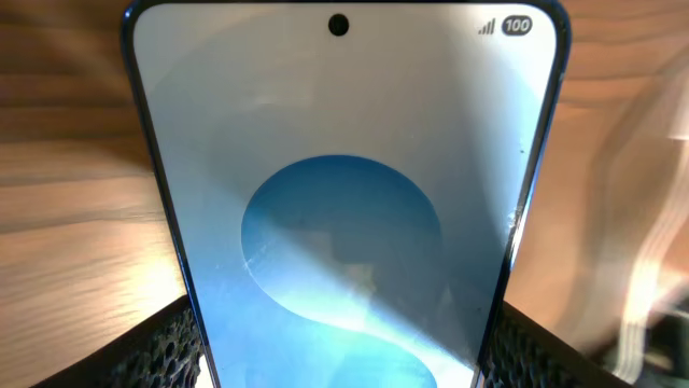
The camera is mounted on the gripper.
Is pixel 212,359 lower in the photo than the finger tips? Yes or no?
Yes.

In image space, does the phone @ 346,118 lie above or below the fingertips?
Above.

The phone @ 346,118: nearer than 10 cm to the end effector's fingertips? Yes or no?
Yes.

